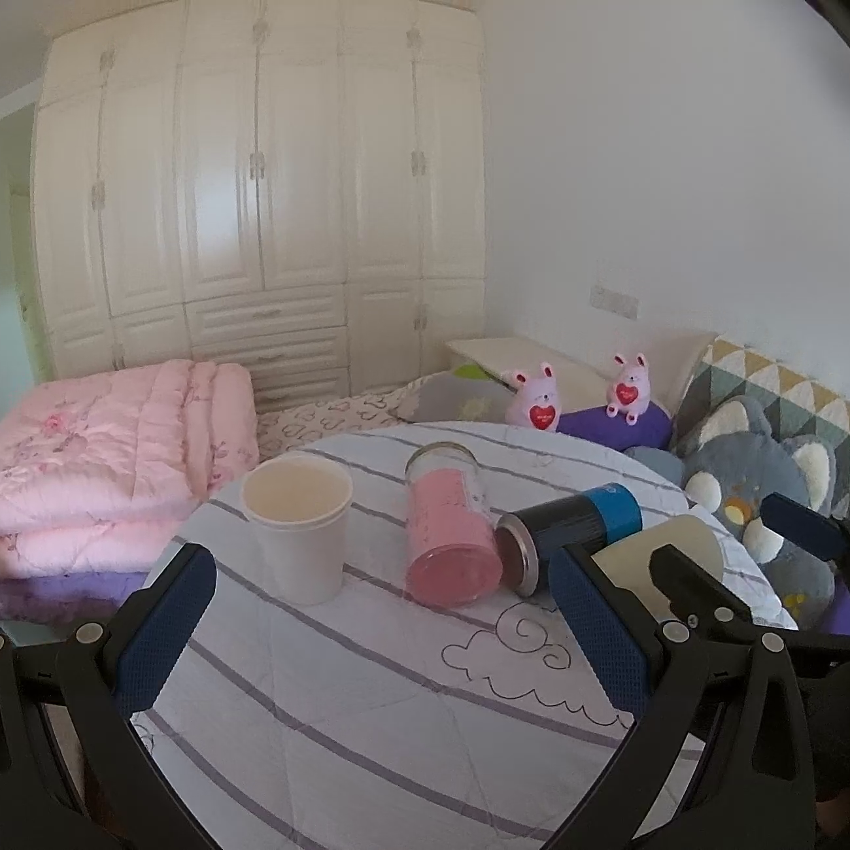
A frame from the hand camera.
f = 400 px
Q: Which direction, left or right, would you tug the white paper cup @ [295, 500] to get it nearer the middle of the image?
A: Right
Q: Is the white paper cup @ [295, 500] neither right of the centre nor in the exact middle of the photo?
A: Yes
